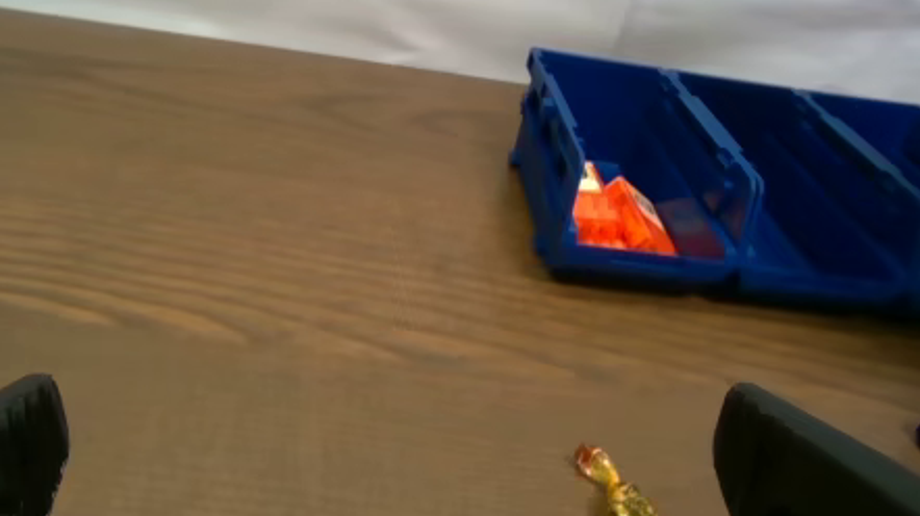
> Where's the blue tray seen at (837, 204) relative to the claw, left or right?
Right, no doubt.
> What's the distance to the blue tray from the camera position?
Looks like 0.412 metres.
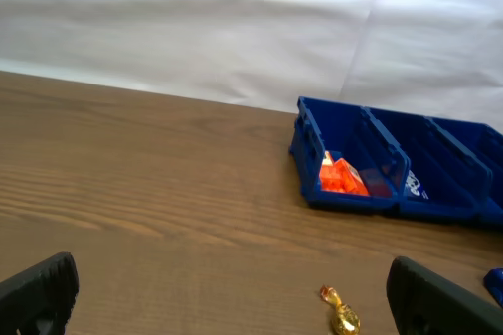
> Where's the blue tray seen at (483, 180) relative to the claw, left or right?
Right, no doubt.
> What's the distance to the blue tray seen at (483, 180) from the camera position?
Looks like 0.360 metres.
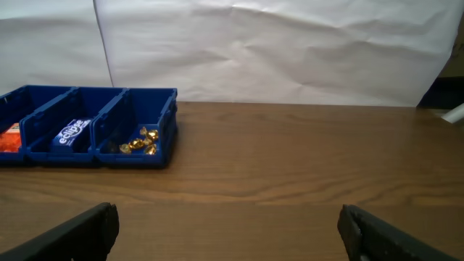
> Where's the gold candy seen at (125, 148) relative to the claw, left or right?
Left, no doubt.
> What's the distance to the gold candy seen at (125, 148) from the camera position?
Looks like 0.406 metres.
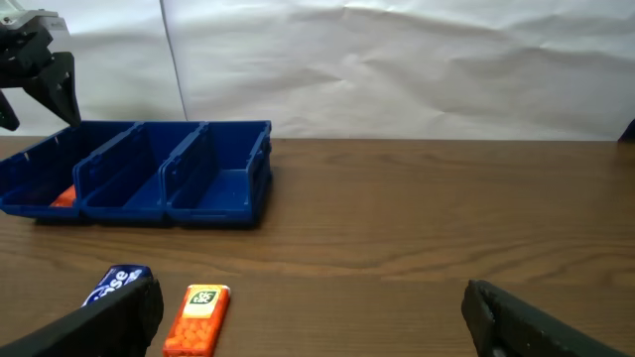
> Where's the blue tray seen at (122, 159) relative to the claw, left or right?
Left, no doubt.
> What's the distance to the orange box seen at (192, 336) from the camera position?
Looks like 0.249 metres.
